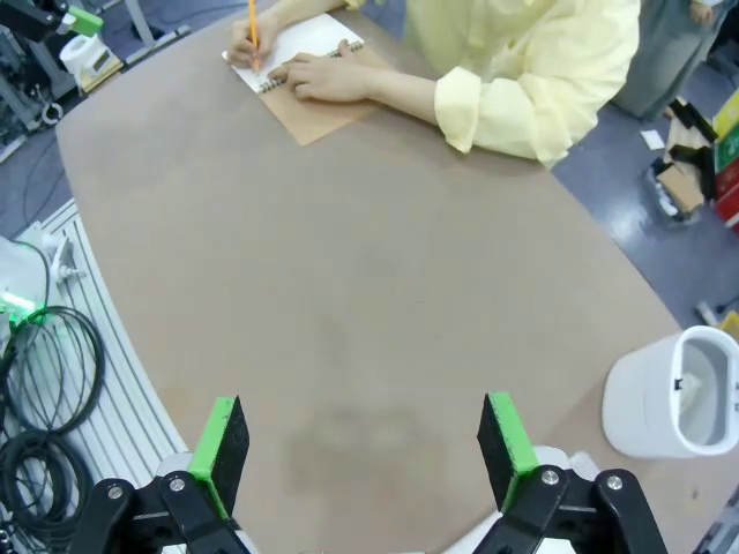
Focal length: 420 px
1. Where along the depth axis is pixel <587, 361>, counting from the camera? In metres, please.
That's 0.461 metres.
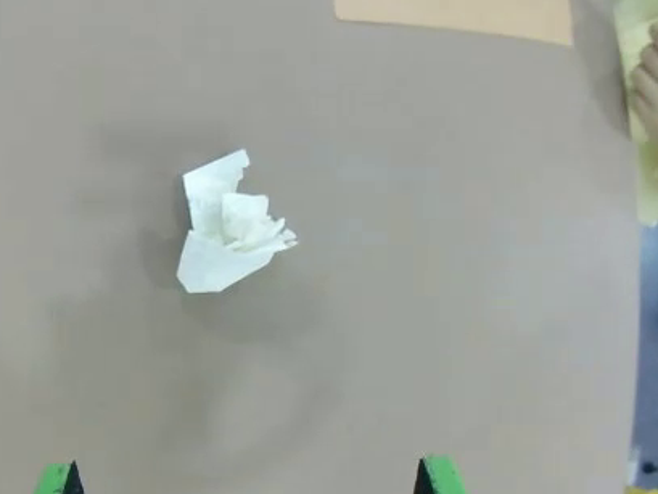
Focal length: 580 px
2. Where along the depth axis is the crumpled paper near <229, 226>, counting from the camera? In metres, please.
That's 0.341 metres.
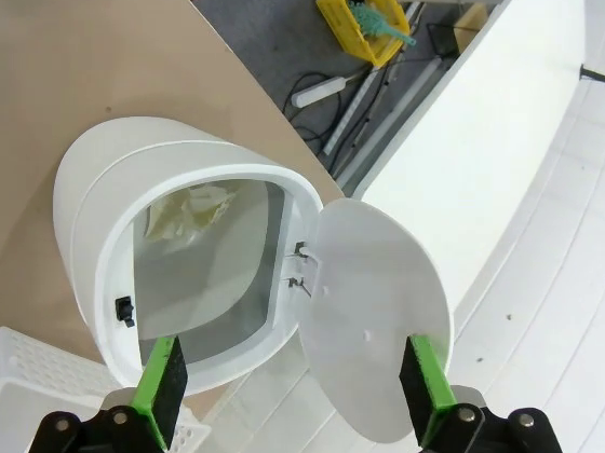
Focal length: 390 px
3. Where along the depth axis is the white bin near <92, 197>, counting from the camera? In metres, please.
That's 0.163 metres.
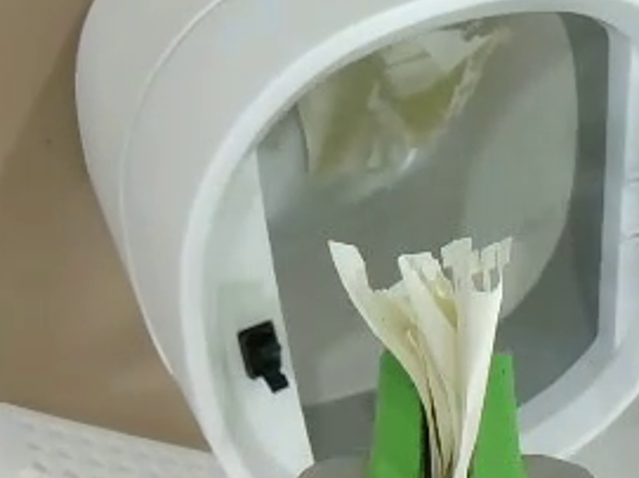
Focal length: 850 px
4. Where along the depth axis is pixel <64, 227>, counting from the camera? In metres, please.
That's 0.280 metres.
